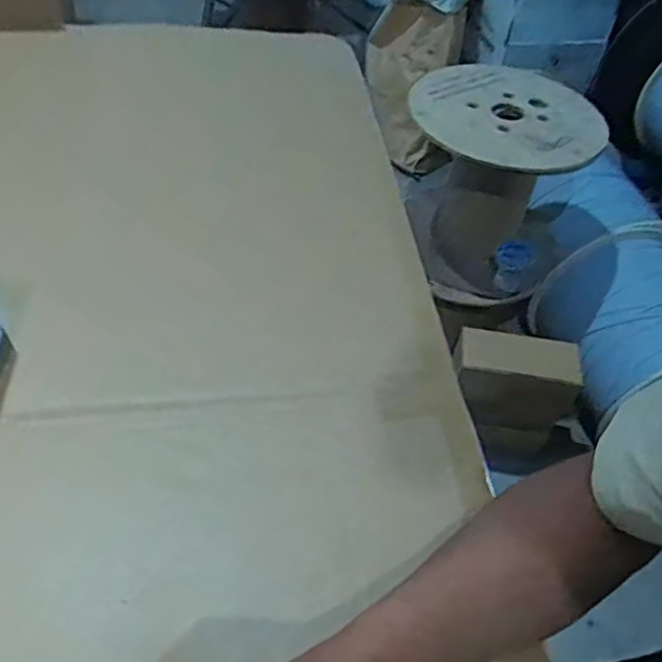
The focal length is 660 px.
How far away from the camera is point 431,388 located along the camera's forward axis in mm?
532

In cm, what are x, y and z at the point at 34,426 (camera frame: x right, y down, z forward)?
(-21.8, 7.1, 48.4)

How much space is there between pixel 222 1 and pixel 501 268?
4.505ft

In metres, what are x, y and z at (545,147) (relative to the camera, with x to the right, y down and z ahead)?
(0.357, -0.307, 1.097)

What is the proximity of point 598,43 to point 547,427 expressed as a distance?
1201mm

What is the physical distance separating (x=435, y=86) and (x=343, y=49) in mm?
333

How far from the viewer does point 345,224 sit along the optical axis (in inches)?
28.53

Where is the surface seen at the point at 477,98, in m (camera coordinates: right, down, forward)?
(0.265, -0.421, 1.193)

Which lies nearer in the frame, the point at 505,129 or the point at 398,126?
the point at 505,129

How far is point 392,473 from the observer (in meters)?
0.486

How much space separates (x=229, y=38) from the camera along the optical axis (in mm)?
897

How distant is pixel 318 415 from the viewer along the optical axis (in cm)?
50.6

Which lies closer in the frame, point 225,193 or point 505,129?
point 225,193

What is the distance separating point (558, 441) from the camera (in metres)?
1.347

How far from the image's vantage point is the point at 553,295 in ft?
4.603

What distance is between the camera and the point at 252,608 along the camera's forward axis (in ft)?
1.344

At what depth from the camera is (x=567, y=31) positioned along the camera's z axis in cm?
180.5

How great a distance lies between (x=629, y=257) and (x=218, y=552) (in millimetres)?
1175

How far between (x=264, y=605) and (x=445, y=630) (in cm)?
12.5

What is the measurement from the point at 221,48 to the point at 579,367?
80.0 cm

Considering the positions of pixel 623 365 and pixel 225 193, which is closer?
pixel 225 193

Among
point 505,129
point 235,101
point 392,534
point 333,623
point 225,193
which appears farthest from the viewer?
point 505,129

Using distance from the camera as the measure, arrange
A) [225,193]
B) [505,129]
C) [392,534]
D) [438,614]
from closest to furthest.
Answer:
[438,614], [392,534], [225,193], [505,129]
